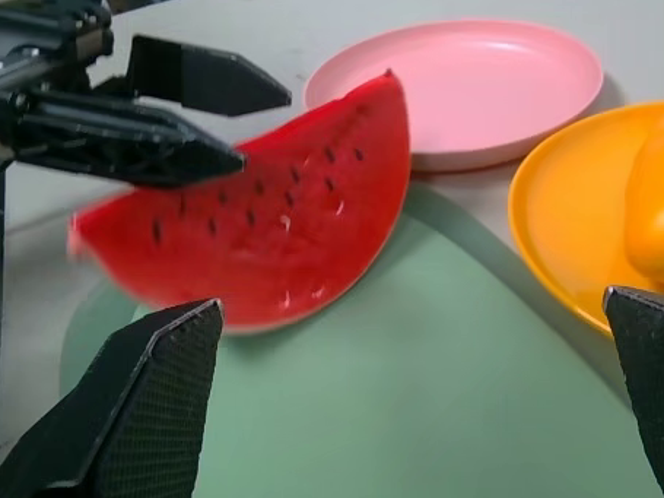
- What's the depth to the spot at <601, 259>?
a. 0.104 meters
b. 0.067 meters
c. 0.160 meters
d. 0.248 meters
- d. 0.248 meters
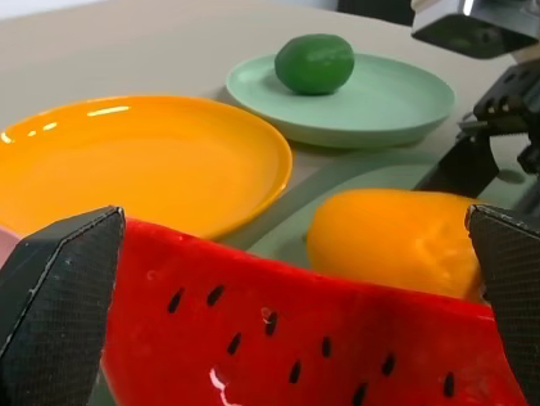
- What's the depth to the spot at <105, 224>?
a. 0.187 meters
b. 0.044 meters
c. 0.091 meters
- c. 0.091 meters
